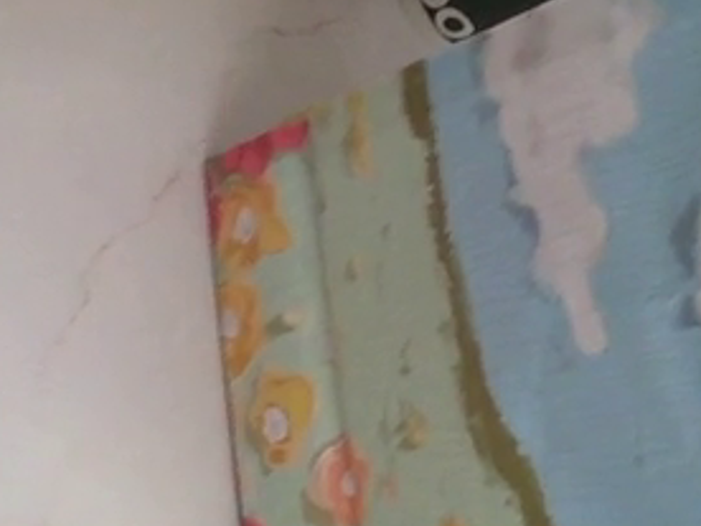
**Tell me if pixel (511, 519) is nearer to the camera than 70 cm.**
Yep.

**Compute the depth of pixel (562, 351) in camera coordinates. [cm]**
28.4 cm.

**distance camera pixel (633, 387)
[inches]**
10.7 in.

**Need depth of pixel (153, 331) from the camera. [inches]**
14.5 in.

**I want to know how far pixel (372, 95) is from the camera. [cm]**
32.5 cm.

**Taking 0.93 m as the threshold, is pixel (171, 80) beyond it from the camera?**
Nope.

